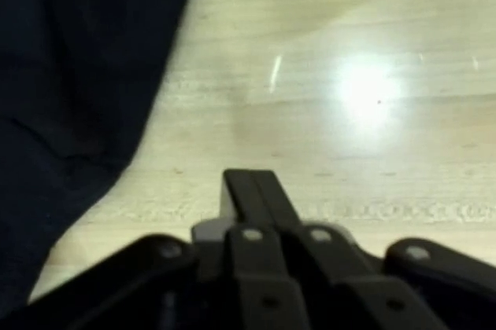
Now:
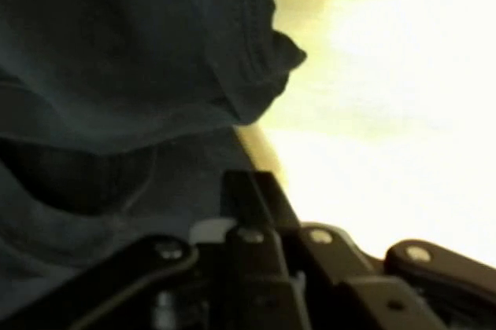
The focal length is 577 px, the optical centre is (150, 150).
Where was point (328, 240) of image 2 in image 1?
on the gripper
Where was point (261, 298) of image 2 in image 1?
on the gripper
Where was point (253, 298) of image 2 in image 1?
on the gripper
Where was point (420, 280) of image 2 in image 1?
on the gripper
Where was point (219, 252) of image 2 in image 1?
on the gripper
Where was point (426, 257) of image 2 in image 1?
on the gripper
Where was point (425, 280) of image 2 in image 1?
on the gripper
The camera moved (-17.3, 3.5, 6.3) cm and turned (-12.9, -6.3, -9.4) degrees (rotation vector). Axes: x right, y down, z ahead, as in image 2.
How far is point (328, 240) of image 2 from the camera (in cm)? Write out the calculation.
Same point in image 1: it moves with the camera, so can't triangulate
Depth ≈ 12.6 cm
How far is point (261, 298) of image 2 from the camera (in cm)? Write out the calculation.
Same point in image 1: it moves with the camera, so can't triangulate
Depth ≈ 9.7 cm
